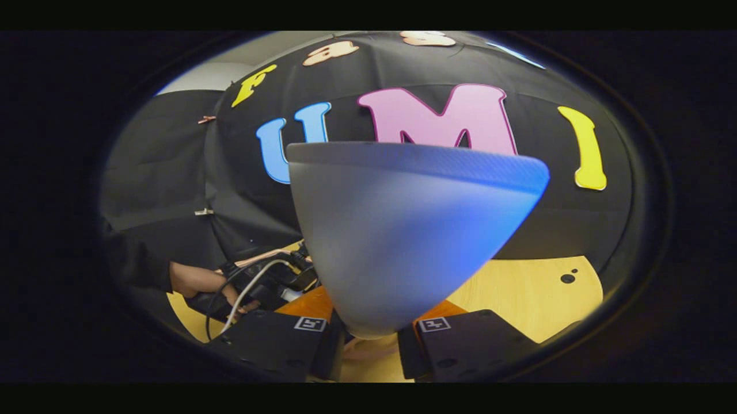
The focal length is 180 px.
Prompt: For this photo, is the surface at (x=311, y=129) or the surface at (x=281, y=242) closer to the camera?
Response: surface at (x=311, y=129)

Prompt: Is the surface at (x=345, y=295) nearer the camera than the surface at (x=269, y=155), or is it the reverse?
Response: surface at (x=345, y=295)

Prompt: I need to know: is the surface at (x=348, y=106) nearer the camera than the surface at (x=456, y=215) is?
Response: No.

